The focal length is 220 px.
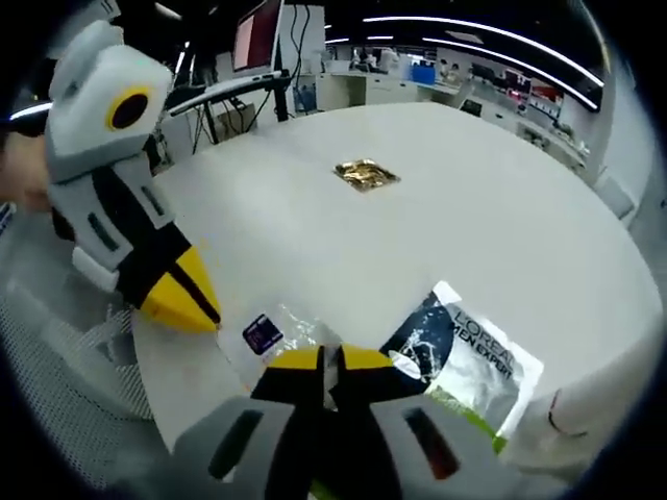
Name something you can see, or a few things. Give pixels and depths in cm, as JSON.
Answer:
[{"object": "table", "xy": [490, 218], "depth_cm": 20.2}, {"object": "small blue label", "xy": [262, 333], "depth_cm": 13.0}]

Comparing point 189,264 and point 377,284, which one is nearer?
point 189,264

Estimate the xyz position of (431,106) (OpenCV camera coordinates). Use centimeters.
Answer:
(40.4, -57.2, 68.1)

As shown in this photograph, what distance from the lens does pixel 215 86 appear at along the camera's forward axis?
37.3 centimetres

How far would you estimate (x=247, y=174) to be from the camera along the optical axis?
11.05 inches

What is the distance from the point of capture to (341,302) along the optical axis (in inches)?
5.72

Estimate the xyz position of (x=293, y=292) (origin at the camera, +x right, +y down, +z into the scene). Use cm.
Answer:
(-2.7, 3.1, 15.2)

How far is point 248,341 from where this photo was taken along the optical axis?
0.127 m

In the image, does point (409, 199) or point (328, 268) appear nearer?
point (328, 268)

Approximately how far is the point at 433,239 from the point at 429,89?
2.696 meters

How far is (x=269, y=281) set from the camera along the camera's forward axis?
6.24 inches

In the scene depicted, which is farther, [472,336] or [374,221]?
[374,221]

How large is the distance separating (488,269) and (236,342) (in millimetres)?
207

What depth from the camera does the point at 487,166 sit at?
300 millimetres

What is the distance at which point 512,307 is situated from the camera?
5.02 inches

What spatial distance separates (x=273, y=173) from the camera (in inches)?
10.81

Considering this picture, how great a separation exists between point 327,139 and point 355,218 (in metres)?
0.230

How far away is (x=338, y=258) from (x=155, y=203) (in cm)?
14.1
